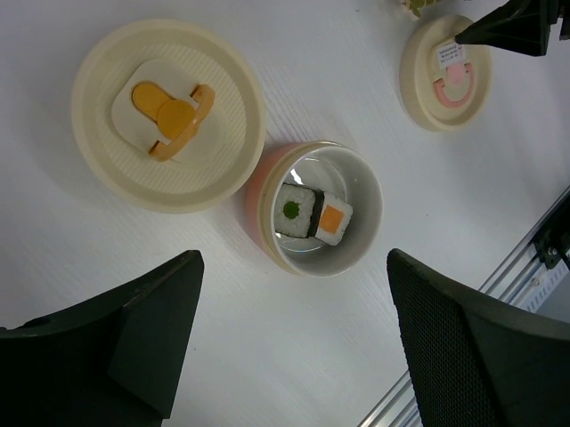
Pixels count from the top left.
Operator: So how much further back is point (325, 230) than the orange knob at (169, 110), then?
Robot: 0.101 m
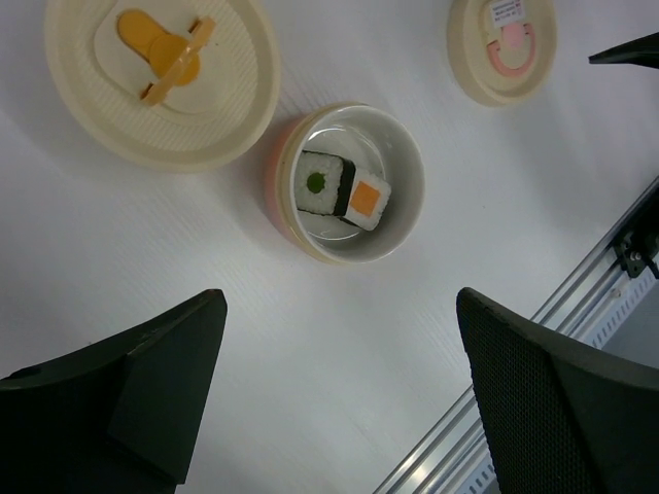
Operator: So how much further back is point (482, 80) than point (119, 325), then?
Robot: 0.081 m
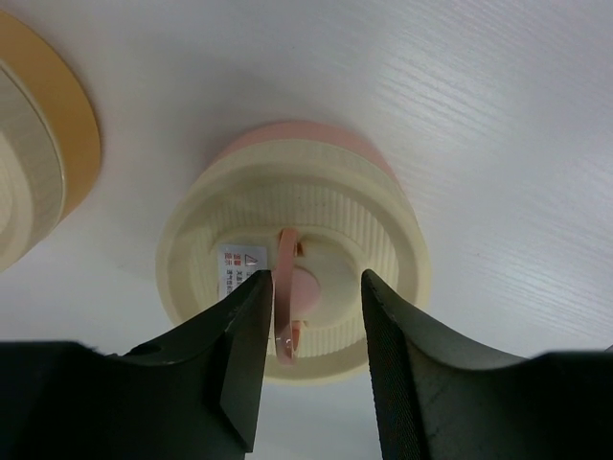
Operator: So how much further back is point (156, 97) than the lid at (364, 216), then?
Robot: 0.037 m
